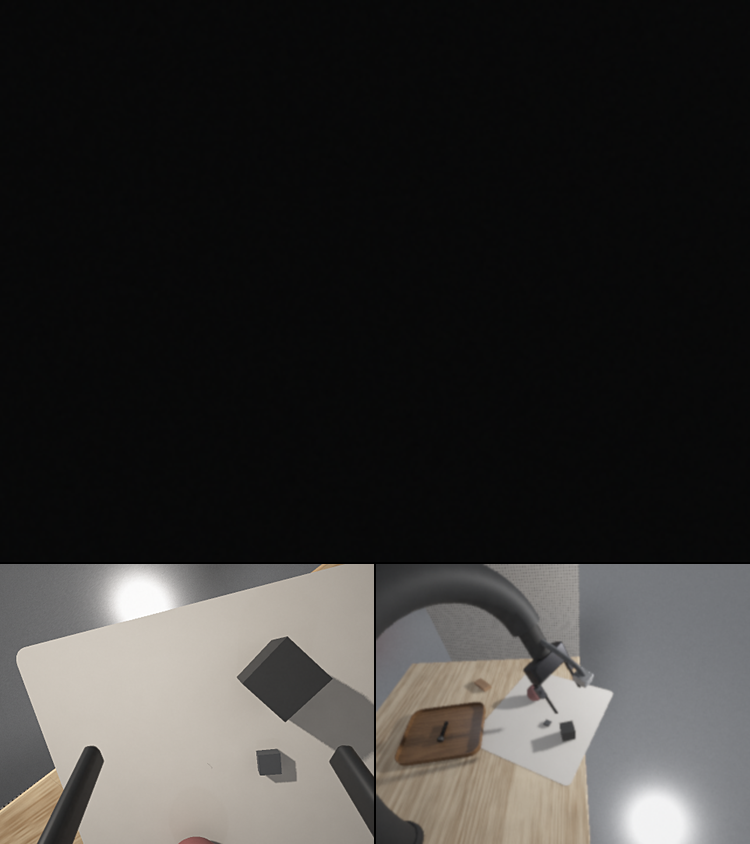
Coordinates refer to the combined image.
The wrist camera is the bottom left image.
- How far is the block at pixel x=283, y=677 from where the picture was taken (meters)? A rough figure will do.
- Roughly 0.14 m.
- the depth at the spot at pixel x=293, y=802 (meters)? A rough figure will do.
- Roughly 0.20 m.
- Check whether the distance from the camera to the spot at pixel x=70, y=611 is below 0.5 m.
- no
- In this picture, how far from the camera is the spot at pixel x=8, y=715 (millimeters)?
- It's about 1127 mm away.
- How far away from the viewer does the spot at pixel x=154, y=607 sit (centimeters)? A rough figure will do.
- The camera is 92 cm from the spot at pixel x=154, y=607.
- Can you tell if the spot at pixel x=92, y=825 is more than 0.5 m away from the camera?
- no
